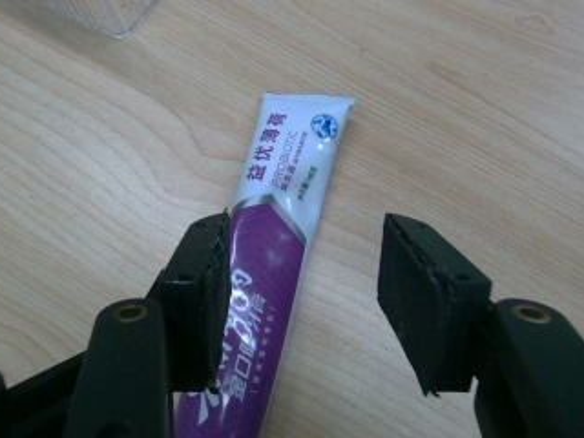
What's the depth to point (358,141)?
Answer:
19.6 cm
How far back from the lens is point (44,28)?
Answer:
20.8 cm
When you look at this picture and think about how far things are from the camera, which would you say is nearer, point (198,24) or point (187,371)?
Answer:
point (187,371)
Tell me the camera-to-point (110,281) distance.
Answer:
16.8 cm
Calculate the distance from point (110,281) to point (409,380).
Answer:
13.2 cm
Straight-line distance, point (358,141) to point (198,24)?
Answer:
11.0 cm
